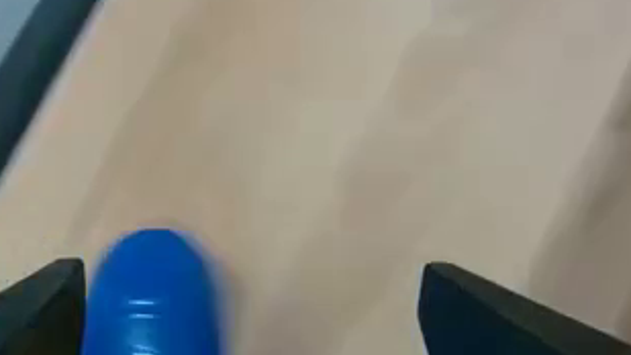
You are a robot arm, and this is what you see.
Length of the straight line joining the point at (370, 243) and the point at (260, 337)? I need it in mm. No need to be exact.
55 mm
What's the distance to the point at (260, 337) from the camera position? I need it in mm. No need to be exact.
It's about 250 mm away.
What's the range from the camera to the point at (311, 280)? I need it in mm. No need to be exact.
It's about 253 mm away.
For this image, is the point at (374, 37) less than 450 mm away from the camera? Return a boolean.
True
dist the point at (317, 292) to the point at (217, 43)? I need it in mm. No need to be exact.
Looks like 103 mm.
